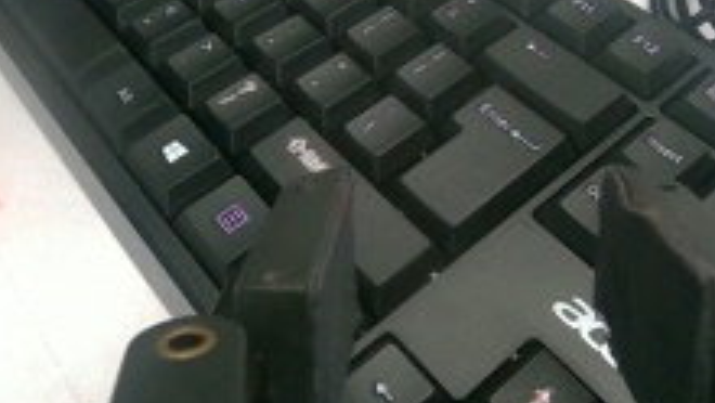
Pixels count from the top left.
Question: Are the camera and the point at column 245, row 76 separated by more than 42 centimeters?
Answer: No.

Question: How much more distant from the viewpoint is the point at column 193, row 89 than the point at column 557, row 255? (in cm) Tell me briefly.
Answer: Roughly 3.3 centimeters.

Question: How far are the point at column 294, row 108 and the point at column 427, row 167 from each other? (in cm) Tell me briefly.
Answer: 3.9 centimeters or so.

Question: How far is the point at column 557, row 255 from the point at column 583, row 229? (in cm) Tell me briefly.
Answer: approx 0.7 centimeters

Question: depth of the point at column 583, row 229
(in cm) Tell me briefly.
Answer: About 13.4 centimeters from the camera.

Question: Is the point at column 515, row 235 or is the point at column 294, row 108 the farther one from the camera? Tell me briefly.
Answer: The point at column 294, row 108 is the more distant one.

Question: How far does the camera sit from the point at column 427, row 167? (in cm) Tell me briefly.
Answer: Looks like 14.6 centimeters.

Question: I want to know how far the point at column 193, row 89 is from the point at column 245, row 76. (in cm) Tell me briefly.
Answer: Just about 1.2 centimeters.

